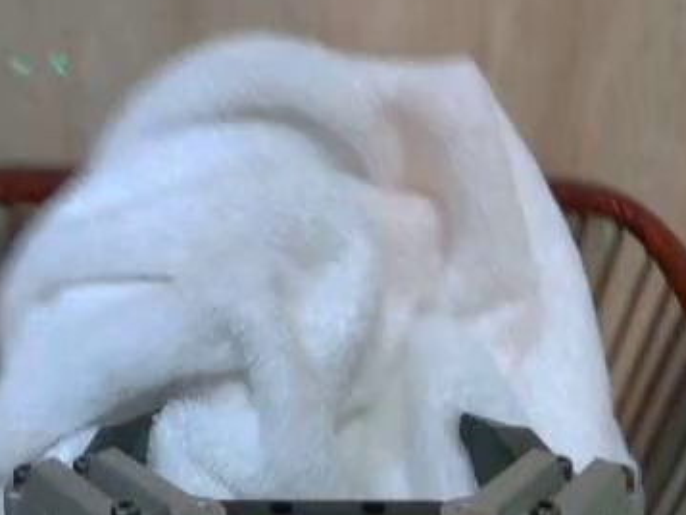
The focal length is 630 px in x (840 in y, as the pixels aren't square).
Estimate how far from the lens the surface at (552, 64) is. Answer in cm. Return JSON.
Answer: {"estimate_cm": 35.7}
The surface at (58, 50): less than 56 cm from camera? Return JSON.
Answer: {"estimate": true}
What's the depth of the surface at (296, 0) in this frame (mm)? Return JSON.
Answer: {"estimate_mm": 309}
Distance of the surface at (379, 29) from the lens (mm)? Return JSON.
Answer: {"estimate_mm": 326}
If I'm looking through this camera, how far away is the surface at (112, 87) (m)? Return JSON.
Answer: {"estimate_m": 0.309}
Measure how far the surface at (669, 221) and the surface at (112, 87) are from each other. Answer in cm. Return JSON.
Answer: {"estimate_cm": 35.7}
